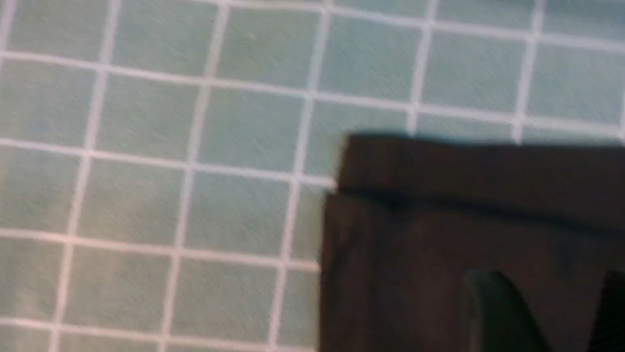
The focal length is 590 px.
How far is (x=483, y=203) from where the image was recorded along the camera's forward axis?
260mm

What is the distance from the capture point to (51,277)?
0.865 ft

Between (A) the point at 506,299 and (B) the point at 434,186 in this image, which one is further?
(B) the point at 434,186

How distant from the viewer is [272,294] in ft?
0.864

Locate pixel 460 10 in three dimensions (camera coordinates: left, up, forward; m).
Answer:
(-0.066, 0.073, 0.261)

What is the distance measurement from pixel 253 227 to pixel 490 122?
0.376 feet

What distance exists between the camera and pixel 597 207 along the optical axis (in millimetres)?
259

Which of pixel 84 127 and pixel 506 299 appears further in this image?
pixel 84 127

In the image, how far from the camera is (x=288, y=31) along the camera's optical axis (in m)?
0.262

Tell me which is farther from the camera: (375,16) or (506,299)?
(375,16)

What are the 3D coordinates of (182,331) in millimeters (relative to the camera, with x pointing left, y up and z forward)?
(57, -68, 264)

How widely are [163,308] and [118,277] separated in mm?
24

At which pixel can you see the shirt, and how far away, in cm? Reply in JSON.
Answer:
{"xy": [495, 198], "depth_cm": 26.0}

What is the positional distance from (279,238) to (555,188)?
12.3cm

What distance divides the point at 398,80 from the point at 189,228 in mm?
113

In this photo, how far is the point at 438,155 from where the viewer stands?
0.856 feet

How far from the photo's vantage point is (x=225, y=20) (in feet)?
0.866

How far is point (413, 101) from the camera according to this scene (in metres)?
0.262
